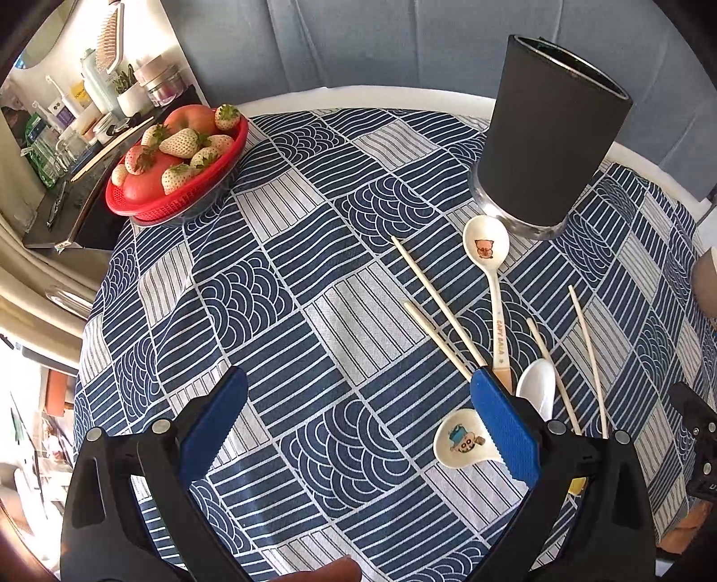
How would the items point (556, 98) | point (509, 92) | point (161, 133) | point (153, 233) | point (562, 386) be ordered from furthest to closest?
point (153, 233), point (161, 133), point (562, 386), point (509, 92), point (556, 98)

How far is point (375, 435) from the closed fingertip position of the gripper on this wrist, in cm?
7.6

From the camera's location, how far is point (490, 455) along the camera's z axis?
15.0cm

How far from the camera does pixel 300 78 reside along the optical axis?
13.41 inches

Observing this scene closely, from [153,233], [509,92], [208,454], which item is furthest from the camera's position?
[153,233]

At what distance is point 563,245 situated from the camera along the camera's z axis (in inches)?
8.40

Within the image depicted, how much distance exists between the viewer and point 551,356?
0.175 metres

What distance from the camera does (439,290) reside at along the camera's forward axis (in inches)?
8.10

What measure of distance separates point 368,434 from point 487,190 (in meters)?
0.231

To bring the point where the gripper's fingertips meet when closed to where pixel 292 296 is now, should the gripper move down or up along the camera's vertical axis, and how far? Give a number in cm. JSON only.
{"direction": "up", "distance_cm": 3.1}

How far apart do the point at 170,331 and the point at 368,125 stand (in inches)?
12.69

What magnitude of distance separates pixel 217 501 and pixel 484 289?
0.277 meters

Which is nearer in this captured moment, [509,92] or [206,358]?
[509,92]

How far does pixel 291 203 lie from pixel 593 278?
31.1 centimetres

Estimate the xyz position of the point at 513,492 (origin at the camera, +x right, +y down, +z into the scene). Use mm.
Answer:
(114, 148, 137)

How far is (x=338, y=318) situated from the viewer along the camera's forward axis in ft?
0.672

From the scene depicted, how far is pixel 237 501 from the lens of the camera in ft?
0.495

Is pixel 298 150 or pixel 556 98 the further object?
pixel 298 150

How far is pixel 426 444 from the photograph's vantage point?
0.163 m

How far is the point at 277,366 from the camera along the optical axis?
7.64 inches

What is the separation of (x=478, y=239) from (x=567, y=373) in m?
0.138

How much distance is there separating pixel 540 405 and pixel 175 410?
288mm

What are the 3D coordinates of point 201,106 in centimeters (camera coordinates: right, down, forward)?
(-17.6, -20.9, 22.3)

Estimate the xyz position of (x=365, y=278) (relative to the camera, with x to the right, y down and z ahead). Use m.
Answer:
(0.007, -0.010, 0.217)

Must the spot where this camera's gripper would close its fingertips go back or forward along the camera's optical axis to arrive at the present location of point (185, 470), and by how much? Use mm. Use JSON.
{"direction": "back", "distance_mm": 76}

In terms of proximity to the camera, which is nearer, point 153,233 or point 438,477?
point 438,477

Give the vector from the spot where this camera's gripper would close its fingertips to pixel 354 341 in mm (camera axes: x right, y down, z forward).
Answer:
(-2, 2, 67)
